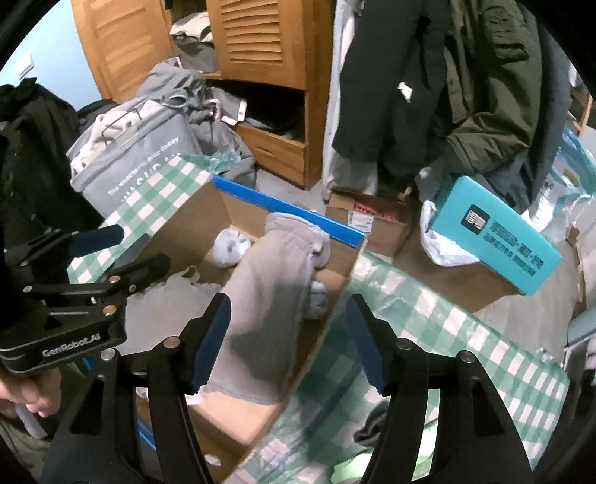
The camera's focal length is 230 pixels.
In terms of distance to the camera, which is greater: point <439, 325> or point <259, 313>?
point <439, 325>
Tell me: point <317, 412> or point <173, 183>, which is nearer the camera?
point <317, 412>
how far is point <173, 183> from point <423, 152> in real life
about 552mm
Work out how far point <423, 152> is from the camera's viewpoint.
about 406mm
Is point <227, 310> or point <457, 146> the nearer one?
point <227, 310>
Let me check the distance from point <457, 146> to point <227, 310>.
about 443mm
